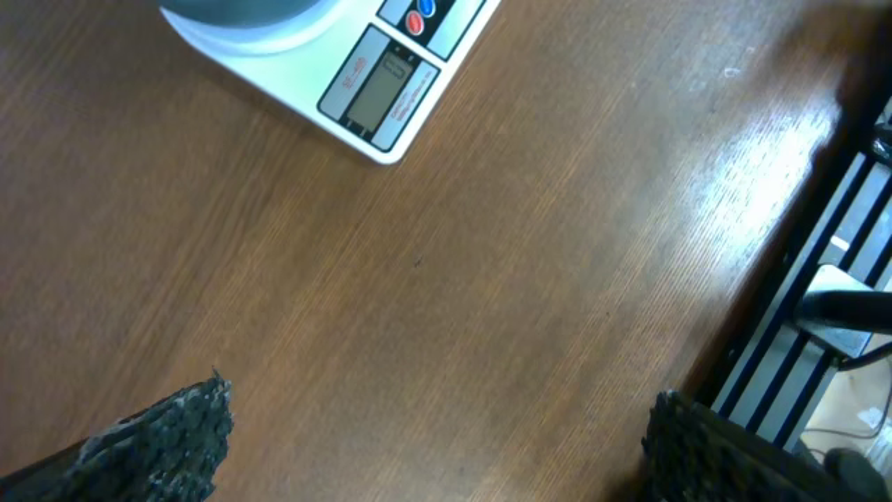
Would you need to slide right to line up with the scale near (357, 62)?
Answer:
no
